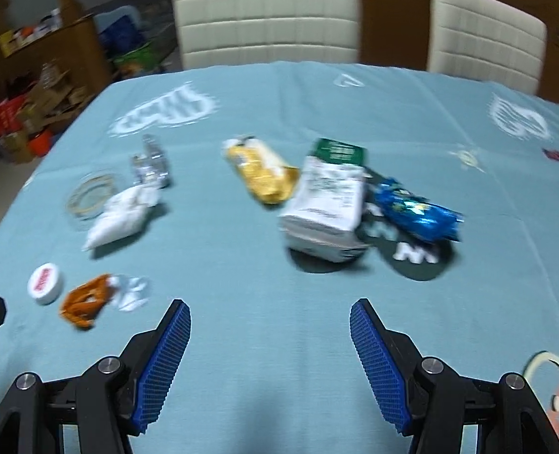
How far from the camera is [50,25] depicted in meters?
1.39

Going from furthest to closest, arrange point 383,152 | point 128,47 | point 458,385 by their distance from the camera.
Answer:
point 128,47 > point 383,152 > point 458,385

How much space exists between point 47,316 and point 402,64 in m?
2.11

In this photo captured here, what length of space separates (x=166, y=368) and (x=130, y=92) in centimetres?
56.1

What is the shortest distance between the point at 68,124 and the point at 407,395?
2.47 m

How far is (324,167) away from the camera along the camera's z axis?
9.96 inches

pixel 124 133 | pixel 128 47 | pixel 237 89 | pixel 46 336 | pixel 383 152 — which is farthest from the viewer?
pixel 128 47

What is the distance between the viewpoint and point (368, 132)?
1.149ft

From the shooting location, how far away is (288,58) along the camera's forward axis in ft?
1.97

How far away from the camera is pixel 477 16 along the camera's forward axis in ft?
1.62

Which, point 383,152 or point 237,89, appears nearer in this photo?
point 383,152

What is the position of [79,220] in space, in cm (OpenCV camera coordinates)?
(-21.4, -0.8, 27.7)

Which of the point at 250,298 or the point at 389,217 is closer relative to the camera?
the point at 250,298

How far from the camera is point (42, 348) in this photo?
0.18 meters

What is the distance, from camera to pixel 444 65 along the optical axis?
0.59 metres

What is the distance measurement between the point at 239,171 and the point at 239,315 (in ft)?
0.49

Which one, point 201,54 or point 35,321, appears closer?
point 35,321

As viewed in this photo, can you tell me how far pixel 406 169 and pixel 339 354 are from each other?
0.21 m

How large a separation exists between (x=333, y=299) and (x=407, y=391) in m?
0.15

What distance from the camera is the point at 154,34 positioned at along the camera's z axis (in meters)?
2.50

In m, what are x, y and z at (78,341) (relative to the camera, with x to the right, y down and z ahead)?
(-0.160, 0.091, 0.192)

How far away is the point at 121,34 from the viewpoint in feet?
6.60

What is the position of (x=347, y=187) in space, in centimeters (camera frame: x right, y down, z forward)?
(5.4, -3.1, 23.7)
